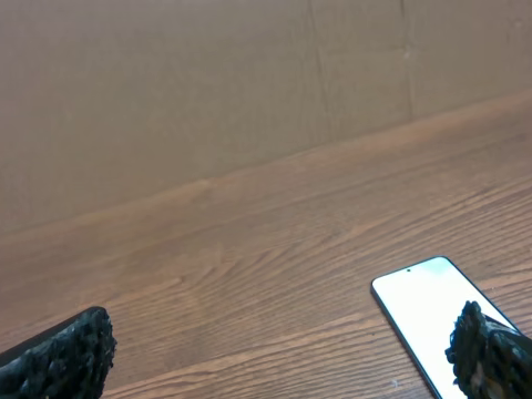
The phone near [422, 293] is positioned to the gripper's right.
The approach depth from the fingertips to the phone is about 16cm.
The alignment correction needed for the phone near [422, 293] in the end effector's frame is 11cm right and 13cm down.
